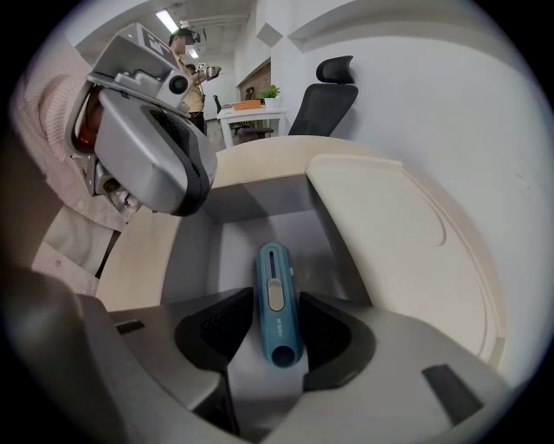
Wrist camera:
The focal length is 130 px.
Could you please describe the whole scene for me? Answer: A gripper's dark-tipped jaws are on either side of a blue utility knife with a pale slider, above an open grey box on a light wooden round-edged table. A cream-coloured lid-like piece lies to the right of the box, and another silver gripper device is at the upper left. In the background are a black office chair, a white table with a green plant on it, and a person standing in a white-walled room.
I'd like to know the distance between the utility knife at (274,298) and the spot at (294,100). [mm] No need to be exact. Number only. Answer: 1518
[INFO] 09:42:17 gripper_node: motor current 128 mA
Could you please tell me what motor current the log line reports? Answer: The log line reports a motor current of 128 mA.
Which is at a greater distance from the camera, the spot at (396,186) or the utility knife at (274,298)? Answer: spot at (396,186)
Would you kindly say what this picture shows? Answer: It shows a wide-angle view of a gripper positioned around a blue utility knife over an open grey box on a table in an office-like room.
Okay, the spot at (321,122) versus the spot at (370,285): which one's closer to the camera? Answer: spot at (370,285)
